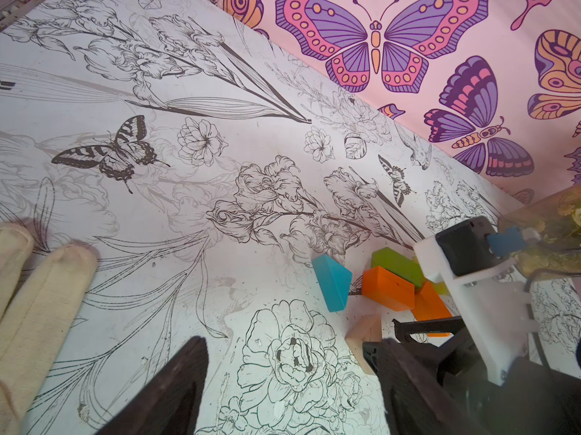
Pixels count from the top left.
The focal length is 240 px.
which of the spot at pixel (75, 244) and the spot at pixel (529, 209) does the camera see from farther away
Answer:
spot at pixel (529, 209)
What is the true 3D distance from the spot at pixel (214, 235) to the spot at pixel (75, 244) in inches? Just the number.
Answer:
4.3
From the camera's point of view, is the spot at pixel (9, 174) more than 20 in away?
Answer:
No.
From this vantage point, how far off is the spot at pixel (292, 319) in inches? Just the number.
Answer:
10.2
Compare the spot at pixel (214, 235) with the spot at pixel (340, 81): which one is closer to the camera?
Answer:
spot at pixel (214, 235)
Depth to the spot at pixel (414, 370), please. (Unit: inches) Just the number.
Answer:
3.0
What's the as-the-crow-flies distance from the spot at pixel (414, 370) to the spot at pixel (529, 209) in inches? Just the number.
Answer:
25.1
